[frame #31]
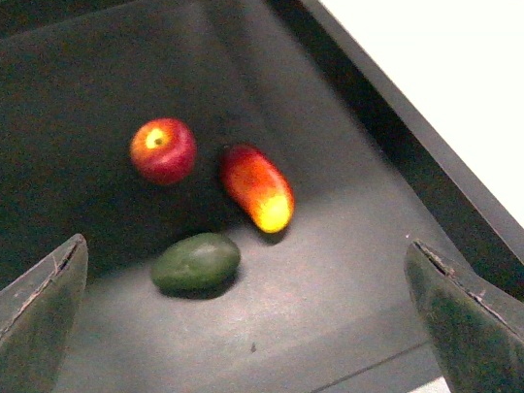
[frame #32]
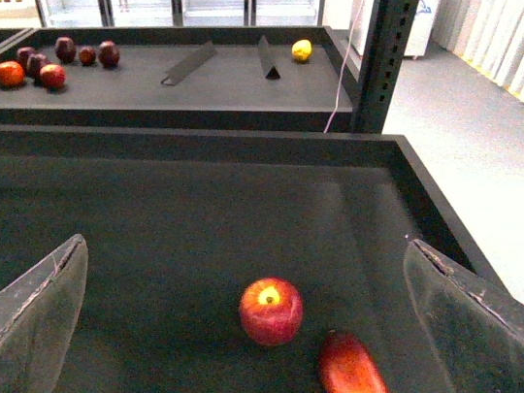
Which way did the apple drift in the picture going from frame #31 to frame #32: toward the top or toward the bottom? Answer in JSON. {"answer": "toward the bottom"}
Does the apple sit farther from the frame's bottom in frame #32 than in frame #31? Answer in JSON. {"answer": "no"}
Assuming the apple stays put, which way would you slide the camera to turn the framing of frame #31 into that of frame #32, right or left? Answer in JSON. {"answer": "left"}
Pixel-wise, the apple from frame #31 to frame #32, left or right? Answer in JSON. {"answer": "right"}
